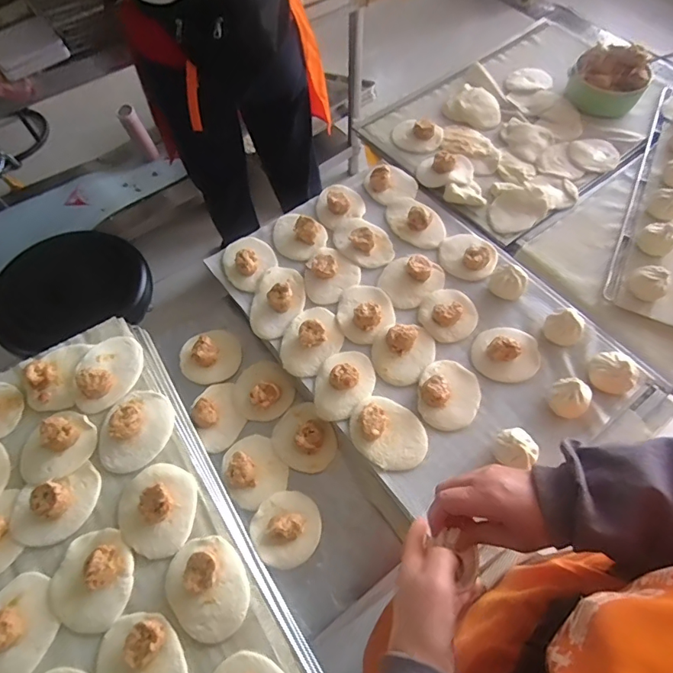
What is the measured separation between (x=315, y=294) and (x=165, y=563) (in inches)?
16.55

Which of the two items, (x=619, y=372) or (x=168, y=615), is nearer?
(x=168, y=615)

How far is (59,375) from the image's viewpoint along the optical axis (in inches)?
25.07

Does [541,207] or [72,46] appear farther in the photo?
[72,46]

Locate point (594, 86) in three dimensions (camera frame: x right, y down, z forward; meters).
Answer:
(0.510, -0.494, 0.918)

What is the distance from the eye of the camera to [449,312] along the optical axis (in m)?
0.695

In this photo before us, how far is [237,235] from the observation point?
1.445 meters

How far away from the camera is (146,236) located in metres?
1.797

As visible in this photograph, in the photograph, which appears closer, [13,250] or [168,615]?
[168,615]

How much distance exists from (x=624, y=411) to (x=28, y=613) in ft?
2.508

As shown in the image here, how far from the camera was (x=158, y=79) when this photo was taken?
1011 millimetres

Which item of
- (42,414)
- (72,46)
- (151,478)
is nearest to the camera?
(151,478)

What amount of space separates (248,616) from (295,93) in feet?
3.591

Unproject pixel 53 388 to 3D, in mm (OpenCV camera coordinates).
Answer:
(-385, 71, 632)

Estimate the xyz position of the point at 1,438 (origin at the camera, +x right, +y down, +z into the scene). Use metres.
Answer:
(-0.439, 0.134, 0.610)

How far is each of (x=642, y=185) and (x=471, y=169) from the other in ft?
0.993

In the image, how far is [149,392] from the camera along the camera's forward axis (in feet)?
2.082

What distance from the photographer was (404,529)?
0.627 metres

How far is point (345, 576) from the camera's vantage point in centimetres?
59.1

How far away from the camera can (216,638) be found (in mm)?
498

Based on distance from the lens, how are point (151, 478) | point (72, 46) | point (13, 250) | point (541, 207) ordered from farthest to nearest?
1. point (13, 250)
2. point (72, 46)
3. point (541, 207)
4. point (151, 478)

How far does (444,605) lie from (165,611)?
1.057 feet

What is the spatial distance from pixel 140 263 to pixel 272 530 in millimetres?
702
